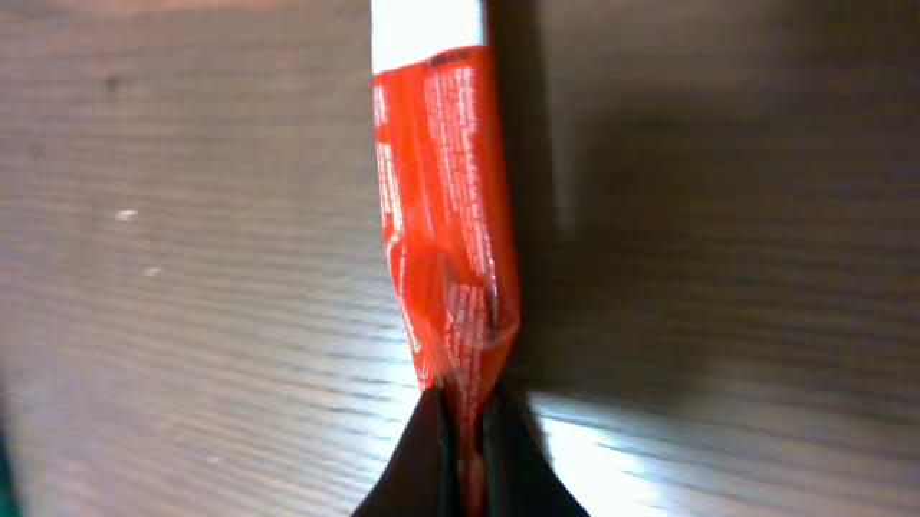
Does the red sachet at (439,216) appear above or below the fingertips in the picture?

above

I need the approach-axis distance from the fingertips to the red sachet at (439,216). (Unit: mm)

11

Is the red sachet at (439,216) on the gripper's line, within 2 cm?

no

